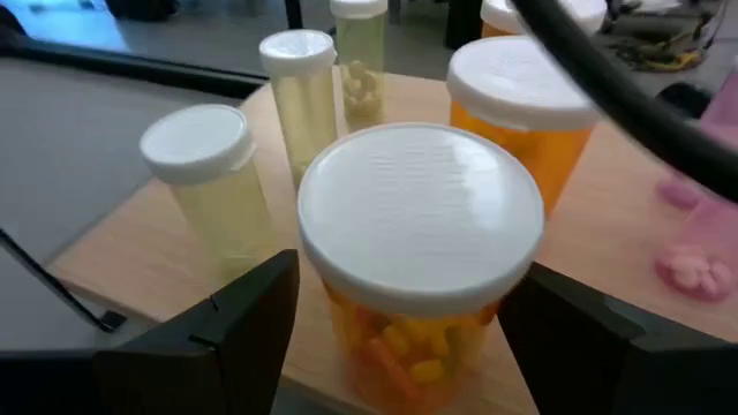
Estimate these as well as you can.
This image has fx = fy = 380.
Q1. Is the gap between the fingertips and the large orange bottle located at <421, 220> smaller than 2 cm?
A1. no

